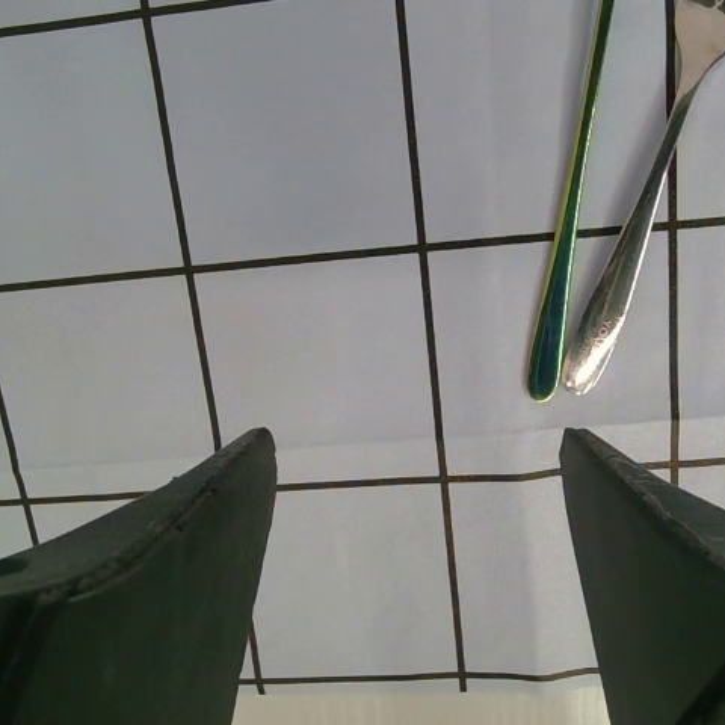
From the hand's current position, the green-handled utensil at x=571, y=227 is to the right.
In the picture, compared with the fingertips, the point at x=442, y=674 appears lower.
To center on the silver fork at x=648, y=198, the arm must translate right.
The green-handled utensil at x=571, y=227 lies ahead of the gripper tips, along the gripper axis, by 8.9 cm.
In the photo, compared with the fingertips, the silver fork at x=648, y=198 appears higher.
